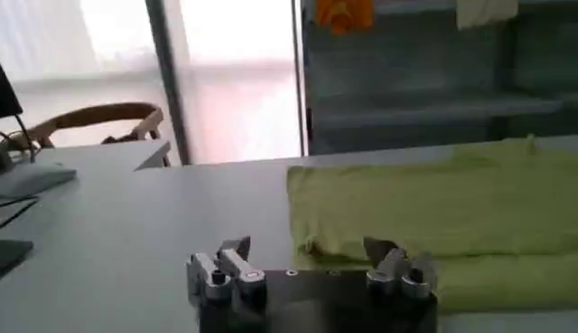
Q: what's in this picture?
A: a robot gripper is in front of a pale table with a green piece of fabric laid on it, with a wooden chair and shelves in the background.
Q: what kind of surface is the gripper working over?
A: a plain light grey or white tabletop
Q: What distance is the T-shirt at (433, 213) from the camera at? Give it in m. Answer in JSON.
A: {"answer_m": 0.35}
Q: what is distance of the spot at pixel (77, 26) to the camera
Give it in m. Answer in JSON.
A: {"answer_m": 1.52}
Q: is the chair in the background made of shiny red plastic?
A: no, it looks like brown wood
Q: camera to the spot at pixel (472, 160) distance pls
Give it in m. Answer in JSON.
A: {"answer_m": 0.48}
